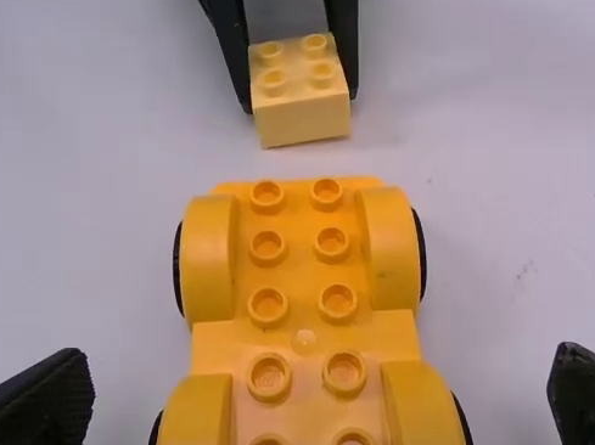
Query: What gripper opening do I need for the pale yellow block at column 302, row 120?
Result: 3.2cm
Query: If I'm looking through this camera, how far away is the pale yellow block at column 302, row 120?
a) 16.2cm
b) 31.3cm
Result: a) 16.2cm
